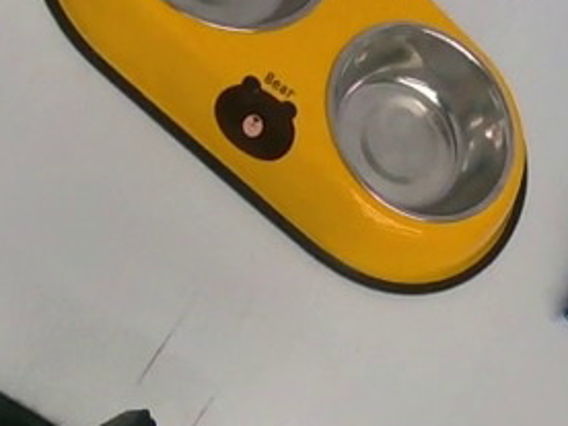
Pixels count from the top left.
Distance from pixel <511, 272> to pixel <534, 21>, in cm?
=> 21.5 cm
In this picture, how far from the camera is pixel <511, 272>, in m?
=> 0.578 m
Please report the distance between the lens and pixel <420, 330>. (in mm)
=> 541 mm
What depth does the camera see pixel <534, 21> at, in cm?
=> 65.6 cm
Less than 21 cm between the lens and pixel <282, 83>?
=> no
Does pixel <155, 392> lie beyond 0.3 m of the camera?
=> yes
